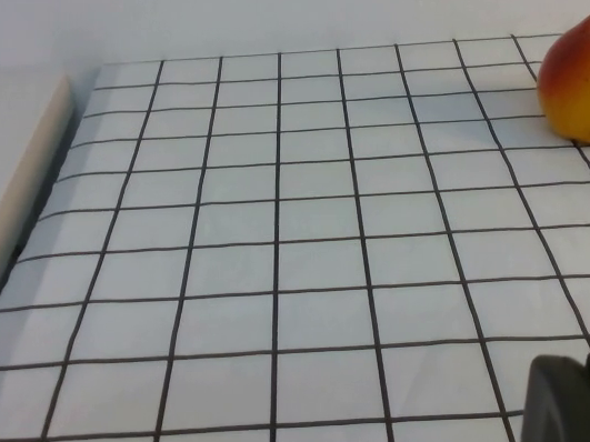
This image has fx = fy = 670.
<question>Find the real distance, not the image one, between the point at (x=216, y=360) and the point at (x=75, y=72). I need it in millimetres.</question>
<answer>Around 365 millimetres</answer>
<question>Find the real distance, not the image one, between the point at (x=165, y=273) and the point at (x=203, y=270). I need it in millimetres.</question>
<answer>Around 22 millimetres</answer>
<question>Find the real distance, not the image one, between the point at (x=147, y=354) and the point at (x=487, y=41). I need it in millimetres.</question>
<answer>Around 404 millimetres</answer>
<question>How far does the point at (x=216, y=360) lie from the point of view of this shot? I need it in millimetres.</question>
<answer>Around 330 millimetres</answer>
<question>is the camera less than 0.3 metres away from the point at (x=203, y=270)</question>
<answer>No</answer>
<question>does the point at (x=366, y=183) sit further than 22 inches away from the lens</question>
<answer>No</answer>
